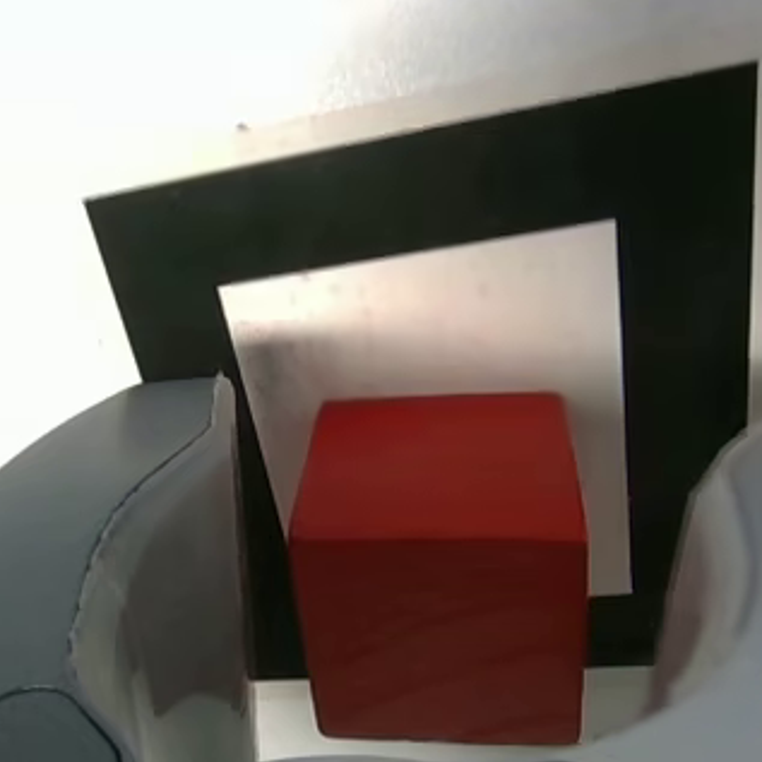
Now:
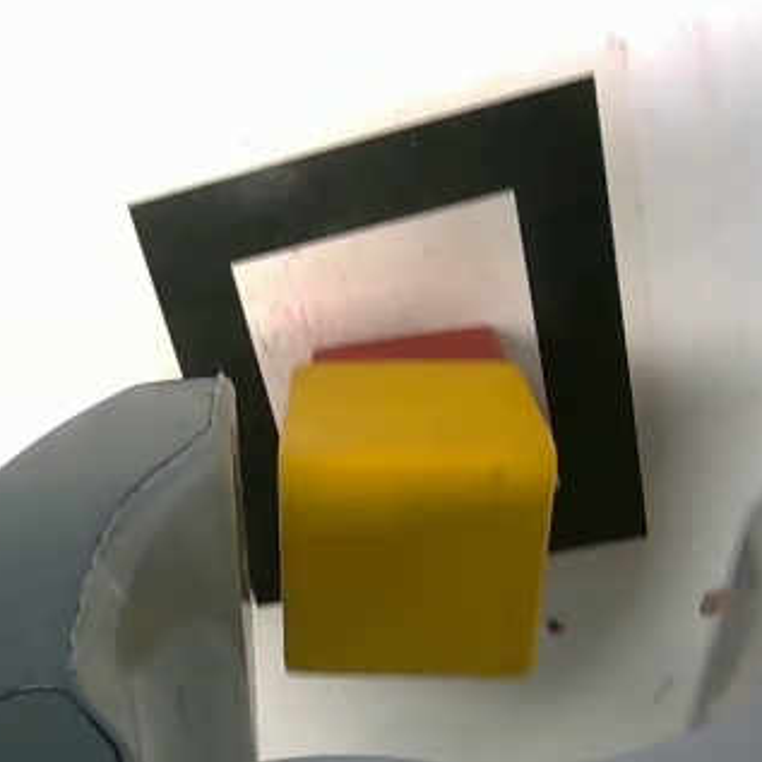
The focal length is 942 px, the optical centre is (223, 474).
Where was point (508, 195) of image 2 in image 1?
[606, 225]
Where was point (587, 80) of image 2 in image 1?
[748, 68]
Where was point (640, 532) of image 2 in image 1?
hidden
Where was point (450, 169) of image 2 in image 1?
[528, 182]
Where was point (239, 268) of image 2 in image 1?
[229, 292]
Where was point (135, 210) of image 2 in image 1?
[93, 206]
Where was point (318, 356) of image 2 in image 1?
[329, 407]
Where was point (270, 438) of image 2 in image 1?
[263, 499]
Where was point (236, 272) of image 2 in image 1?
[225, 298]
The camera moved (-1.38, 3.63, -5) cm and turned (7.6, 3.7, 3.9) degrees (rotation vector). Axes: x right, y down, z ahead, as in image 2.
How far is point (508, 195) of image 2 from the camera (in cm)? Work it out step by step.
Match in image 1: (606, 225)
Lens distortion: small
Corrected for the turn = (606, 225) rotated by (-7.6, -3.7, -3.9) degrees = (515, 337)
Parallax in y = 337 − 195 = 142 px
Pixels from centre = 337 − 474 = -137 px
Depth = (focal length × move down − pixels from centre × move ahead) / parallax = (942 × 3.63 − (-137) × (-5)) / 142 = (3419.46 − 685) / 142 = 2734.46 / 142 = 19.3 cm
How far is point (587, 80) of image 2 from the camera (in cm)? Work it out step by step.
Match in image 1: (748, 68)
Lens distortion: small
Corrected for the turn = (748, 68) rotated by (-7.6, -3.7, -3.9) degrees = (626, 189)
Parallax in y = 189 − 80 = 109 px
Pixels from centre = 189 − 474 = -285 px
Depth = (focal length × move down − pixels from centre × move ahead) / parallax = (942 × 3.63 − (-285) × (-5)) / 109 = (3419.46 − 1425) / 109 = 1994.46 / 109 = 18.3 cm
